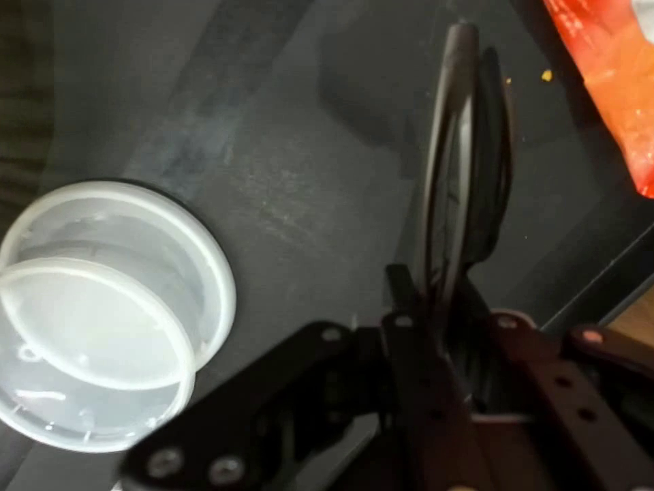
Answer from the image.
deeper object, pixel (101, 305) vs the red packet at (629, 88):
pixel (101, 305)
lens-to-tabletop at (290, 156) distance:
24.0 cm
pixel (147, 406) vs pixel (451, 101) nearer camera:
pixel (451, 101)
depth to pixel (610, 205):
24.7 cm
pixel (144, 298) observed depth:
25.8 cm
